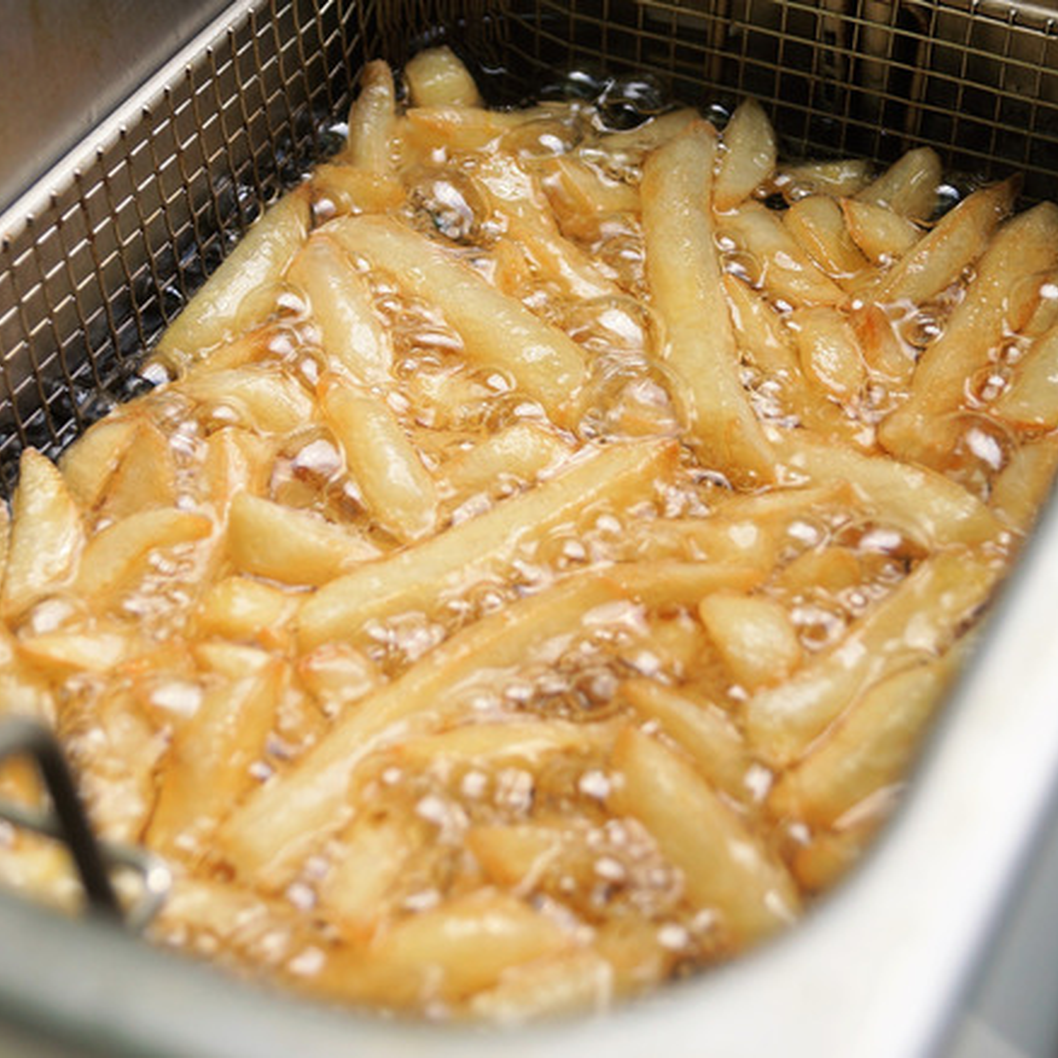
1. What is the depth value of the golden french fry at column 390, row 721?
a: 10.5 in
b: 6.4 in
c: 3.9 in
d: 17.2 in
d
